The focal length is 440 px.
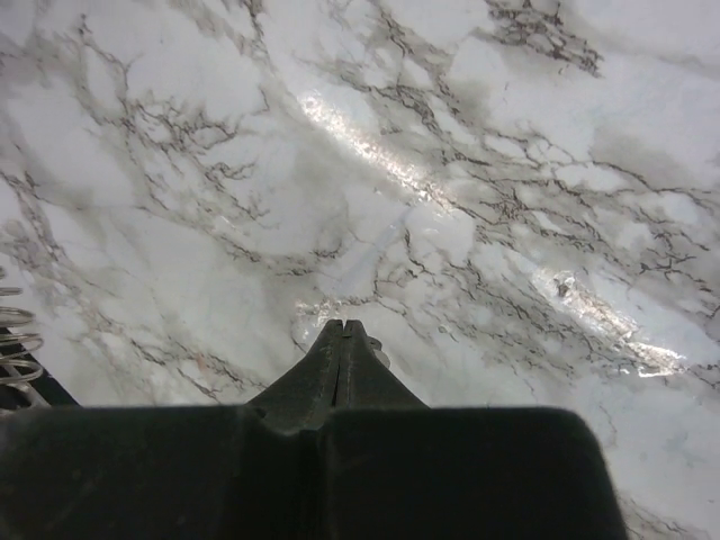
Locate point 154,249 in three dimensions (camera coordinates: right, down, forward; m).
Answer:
(-0.142, -0.016, 0.300)

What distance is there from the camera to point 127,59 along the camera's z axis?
0.301m

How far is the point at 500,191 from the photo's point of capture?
0.820 feet

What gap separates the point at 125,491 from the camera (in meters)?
0.030

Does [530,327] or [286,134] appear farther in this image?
[286,134]

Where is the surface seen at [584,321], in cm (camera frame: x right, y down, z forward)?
(12.2, 2.7, 24.2)

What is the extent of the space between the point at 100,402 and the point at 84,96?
0.218m

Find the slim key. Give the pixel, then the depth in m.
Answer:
(372,354), 0.109 m

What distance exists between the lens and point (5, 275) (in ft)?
1.081

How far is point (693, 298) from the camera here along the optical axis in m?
0.230

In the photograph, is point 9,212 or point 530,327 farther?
point 9,212

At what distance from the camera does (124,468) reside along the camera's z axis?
0.031 meters

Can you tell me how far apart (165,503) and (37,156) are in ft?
1.249

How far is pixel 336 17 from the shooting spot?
268mm

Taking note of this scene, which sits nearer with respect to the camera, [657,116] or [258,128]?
[657,116]

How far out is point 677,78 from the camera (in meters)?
0.229

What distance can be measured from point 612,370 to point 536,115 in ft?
0.482

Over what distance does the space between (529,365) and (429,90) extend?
0.168m
